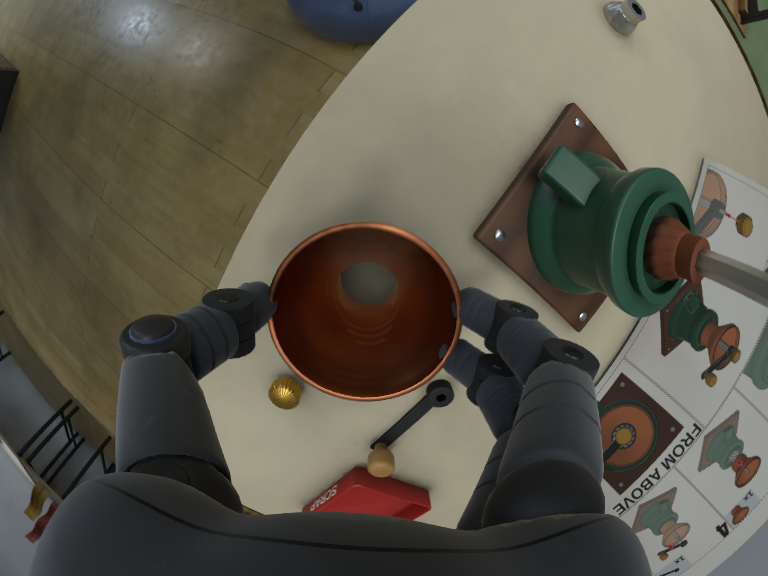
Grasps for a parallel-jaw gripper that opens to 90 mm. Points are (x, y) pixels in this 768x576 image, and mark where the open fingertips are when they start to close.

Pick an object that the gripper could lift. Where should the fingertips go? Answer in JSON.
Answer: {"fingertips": [[262, 376], [313, 399]]}

